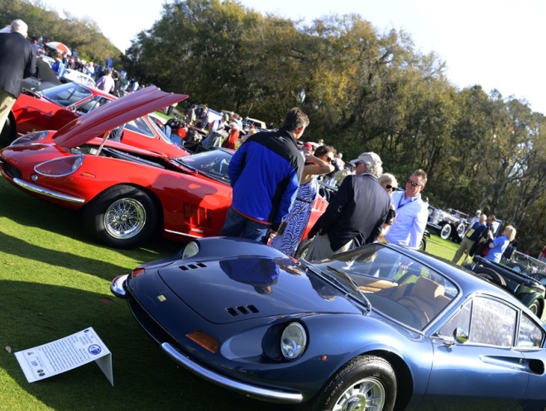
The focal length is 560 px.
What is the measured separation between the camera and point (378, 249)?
4.92m

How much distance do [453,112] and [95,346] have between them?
42654mm

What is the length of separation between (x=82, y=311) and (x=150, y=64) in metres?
56.5

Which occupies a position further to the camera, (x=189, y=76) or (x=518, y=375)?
(x=189, y=76)

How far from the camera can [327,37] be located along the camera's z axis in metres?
45.1

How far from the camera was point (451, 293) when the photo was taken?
4.27 metres

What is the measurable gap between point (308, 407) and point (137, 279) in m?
1.58

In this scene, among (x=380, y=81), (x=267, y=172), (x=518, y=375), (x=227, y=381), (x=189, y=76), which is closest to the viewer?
(x=227, y=381)

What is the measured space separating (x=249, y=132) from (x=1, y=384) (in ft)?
82.0

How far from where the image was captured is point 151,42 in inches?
2303

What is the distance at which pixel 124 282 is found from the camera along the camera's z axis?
4.22 m

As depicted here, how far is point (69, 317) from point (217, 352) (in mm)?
1676

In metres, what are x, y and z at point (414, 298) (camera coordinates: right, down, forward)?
(1.09, 0.72, 4.27)

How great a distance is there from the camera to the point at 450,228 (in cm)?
2783

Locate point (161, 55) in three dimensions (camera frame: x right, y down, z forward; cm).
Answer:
(-1095, -1476, 5636)

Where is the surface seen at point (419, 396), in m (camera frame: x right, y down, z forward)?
(0.98, 1.28, 3.70)

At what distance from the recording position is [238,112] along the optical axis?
5350cm

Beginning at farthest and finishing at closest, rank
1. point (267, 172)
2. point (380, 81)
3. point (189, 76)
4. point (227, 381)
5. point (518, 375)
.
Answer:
point (189, 76) → point (380, 81) → point (267, 172) → point (518, 375) → point (227, 381)

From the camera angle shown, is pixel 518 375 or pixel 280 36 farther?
pixel 280 36

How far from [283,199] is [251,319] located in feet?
7.69

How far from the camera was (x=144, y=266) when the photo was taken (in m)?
4.36

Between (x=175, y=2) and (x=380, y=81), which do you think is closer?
(x=380, y=81)

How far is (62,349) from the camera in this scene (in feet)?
11.8
